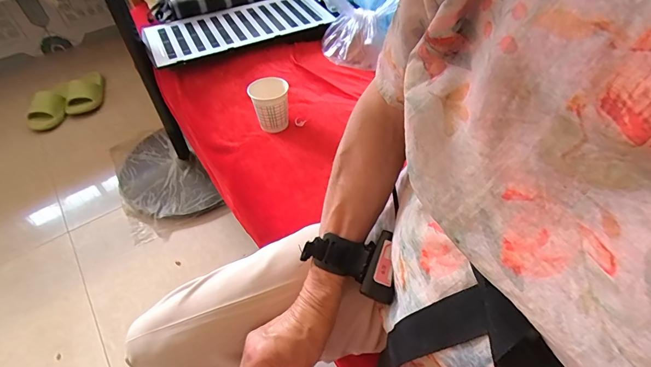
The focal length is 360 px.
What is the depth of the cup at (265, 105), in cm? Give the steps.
Edge pixels: (268, 76), (268, 132)
Physical size: about 10.2 cm
Size in pixels = 132 - 76 = 56 px
Depth = focal length * physical size / size in pixels = 360 * 10.2 / 56 = 65.6 cm
